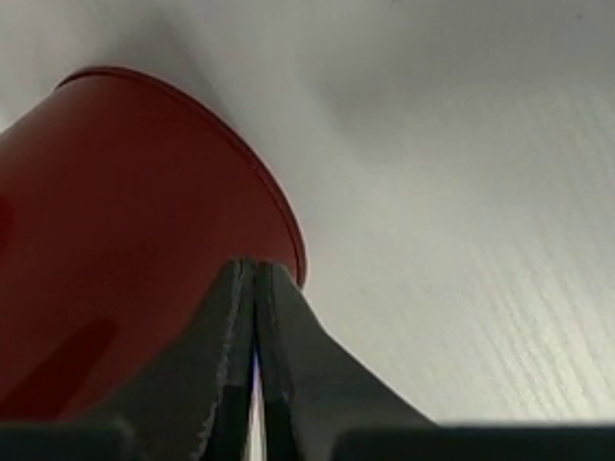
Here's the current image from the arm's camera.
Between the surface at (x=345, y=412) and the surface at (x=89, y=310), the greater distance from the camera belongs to the surface at (x=89, y=310).
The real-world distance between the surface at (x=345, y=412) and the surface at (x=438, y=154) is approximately 91 mm.
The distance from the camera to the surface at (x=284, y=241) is 203 mm.
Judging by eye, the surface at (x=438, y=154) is 166 mm from the camera.
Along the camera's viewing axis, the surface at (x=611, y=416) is 189 mm out.
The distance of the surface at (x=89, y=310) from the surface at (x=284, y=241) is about 55 mm.
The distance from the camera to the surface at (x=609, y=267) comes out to 161 mm.
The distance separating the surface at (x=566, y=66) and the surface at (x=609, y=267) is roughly 43 mm.
